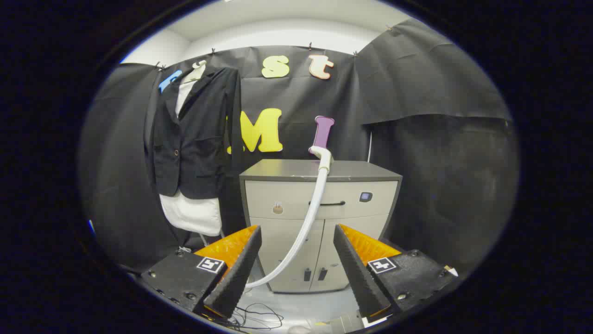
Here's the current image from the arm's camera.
Q: how much further back is pixel x=382, y=71 compared to the black jacket seen at x=197, y=135
No need to be exact. Reply in plain English.
A: Roughly 11 centimeters.
Q: Ranking pixel x=296, y=266 and pixel x=289, y=75 by distance from the camera, which comes out farther? Reply in plain English.
A: Pixel x=289, y=75 is the farther one.
Q: Next: depth of pixel x=299, y=89 minus depth of pixel x=415, y=107. No need to be exact. Reply in plain English.
A: I'd say 41 centimeters.
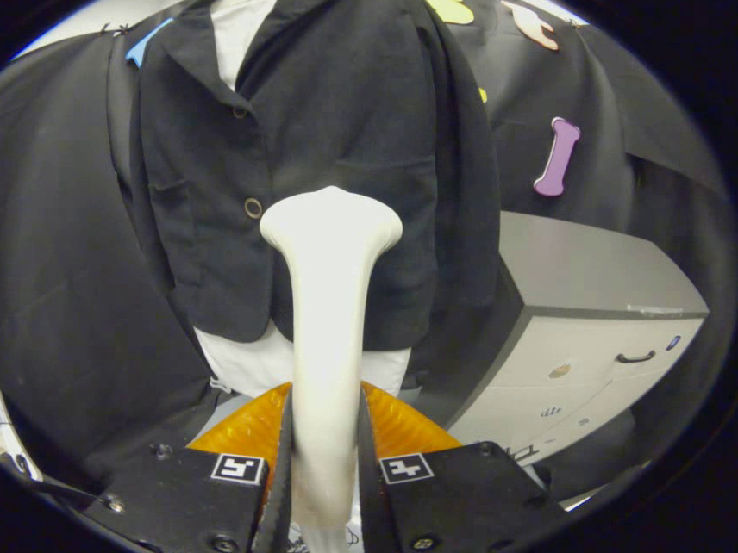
Q: how much further back is pixel x=468, y=169 compared to the cream garment steamer seen at x=328, y=306
No need to be exact. Reply in plain English.
A: Roughly 12 centimeters.
Q: Ranking pixel x=138, y=413 and the dark jacket seen at x=322, y=132 by distance from the camera, which comes out farther? Reply in plain English.
A: Pixel x=138, y=413 is the farther one.
Q: Next: depth of pixel x=500, y=405 minus depth of pixel x=234, y=96. No need to be exact. Reply in plain English.
A: I'd say 17 centimeters.
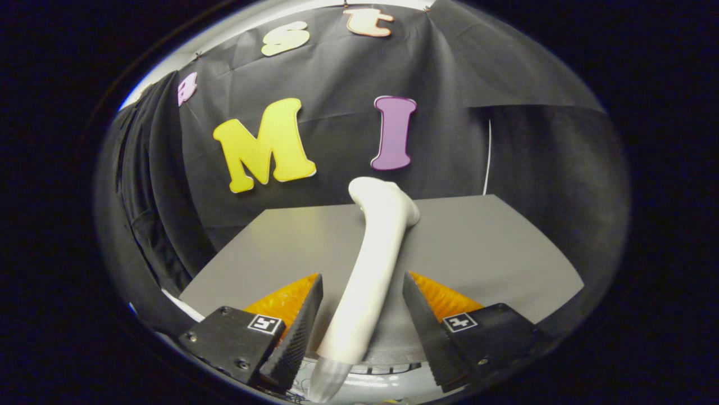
Q: Ranking pixel x=485, y=276 and pixel x=346, y=262 by distance from the camera, which comes out farther? Reply in plain English.
A: Pixel x=346, y=262 is the farther one.
